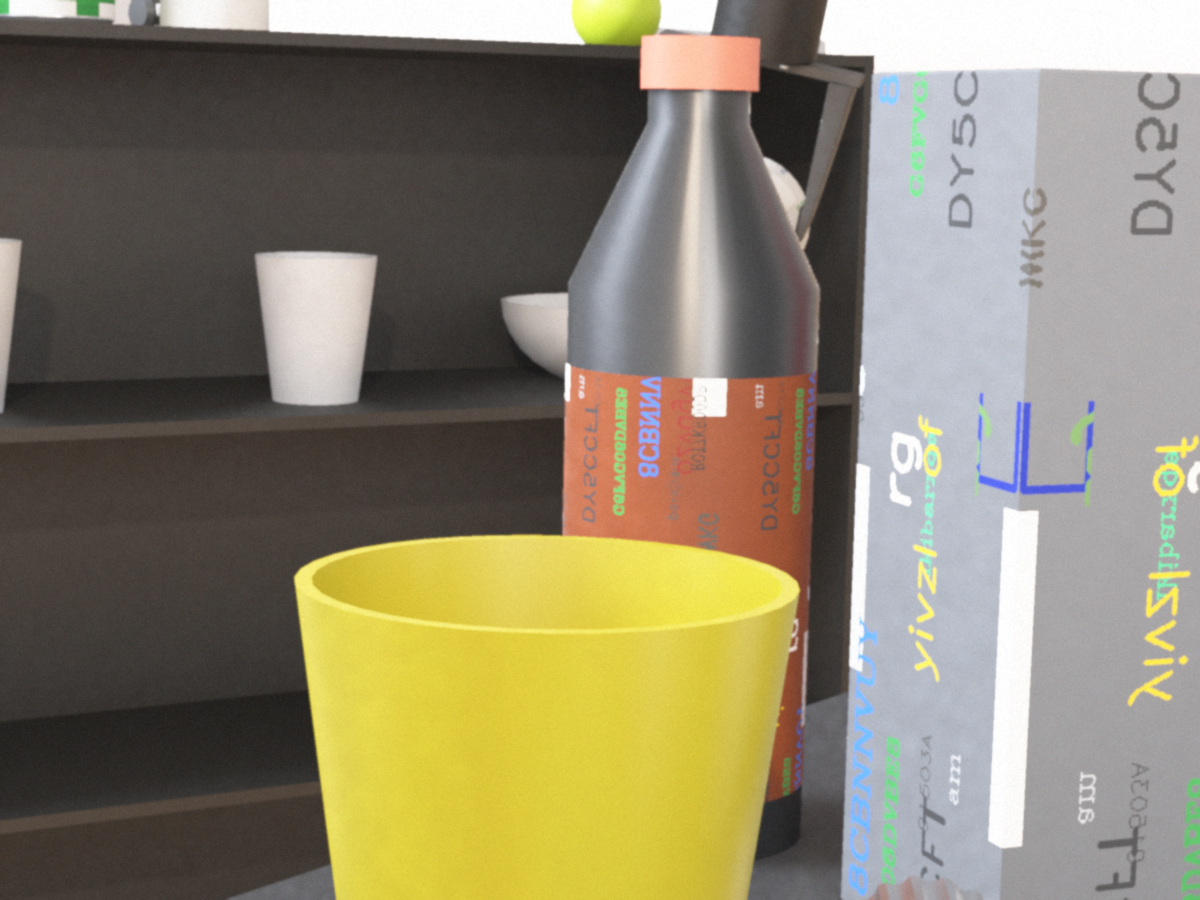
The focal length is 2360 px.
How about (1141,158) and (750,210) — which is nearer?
(1141,158)

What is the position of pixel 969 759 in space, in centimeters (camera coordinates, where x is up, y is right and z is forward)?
(-6.7, 8.0, 51.2)

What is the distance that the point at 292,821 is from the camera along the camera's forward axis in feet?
5.117

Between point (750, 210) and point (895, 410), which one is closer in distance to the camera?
point (895, 410)

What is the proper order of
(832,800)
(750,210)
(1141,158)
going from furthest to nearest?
(832,800) > (750,210) > (1141,158)

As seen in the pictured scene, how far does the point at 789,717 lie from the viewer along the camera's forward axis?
60.6cm

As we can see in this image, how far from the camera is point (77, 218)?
56.55 inches

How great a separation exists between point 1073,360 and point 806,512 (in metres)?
0.128

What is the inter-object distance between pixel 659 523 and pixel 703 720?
19.2 centimetres

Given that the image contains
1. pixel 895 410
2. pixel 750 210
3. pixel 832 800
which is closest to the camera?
pixel 895 410

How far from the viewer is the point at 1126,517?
1.639 ft

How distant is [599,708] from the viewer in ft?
1.266

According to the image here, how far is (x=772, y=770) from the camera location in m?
0.602

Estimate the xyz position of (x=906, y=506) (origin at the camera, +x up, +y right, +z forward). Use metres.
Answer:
(-0.013, 0.070, 0.535)

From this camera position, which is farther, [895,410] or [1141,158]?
[895,410]

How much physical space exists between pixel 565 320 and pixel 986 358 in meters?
0.956

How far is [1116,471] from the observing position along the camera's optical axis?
497 mm

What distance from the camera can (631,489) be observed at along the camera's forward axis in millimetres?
587

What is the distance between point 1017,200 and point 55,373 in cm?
104.4

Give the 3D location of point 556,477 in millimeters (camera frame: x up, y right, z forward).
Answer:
(-19, -30, 1623)

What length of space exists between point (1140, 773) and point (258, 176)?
3.486ft

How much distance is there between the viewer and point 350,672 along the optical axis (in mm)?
398

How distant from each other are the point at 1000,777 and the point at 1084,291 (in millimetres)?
104
